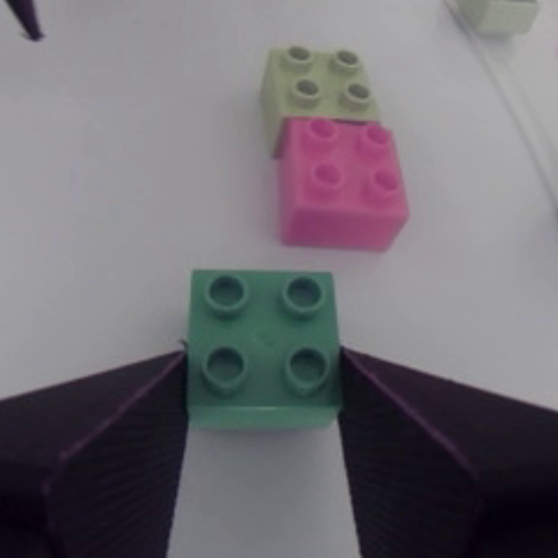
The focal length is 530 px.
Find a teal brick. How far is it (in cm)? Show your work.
Location: (266, 331)
Opposite edges: (262, 270), (262, 426)
Apparent span = 426 - 270 = 156 px
Physical span ≈ 3.3 cm
Depth = focal length · physical span / apparent span = 530 · 3.3 / 156 = 11.2 cm
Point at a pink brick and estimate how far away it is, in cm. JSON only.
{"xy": [340, 182], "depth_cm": 13.5}
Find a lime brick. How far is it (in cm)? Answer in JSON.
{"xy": [317, 82], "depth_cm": 15.6}
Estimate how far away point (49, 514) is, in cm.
3.5
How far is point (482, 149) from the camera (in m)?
0.187
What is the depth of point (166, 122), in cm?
16.7
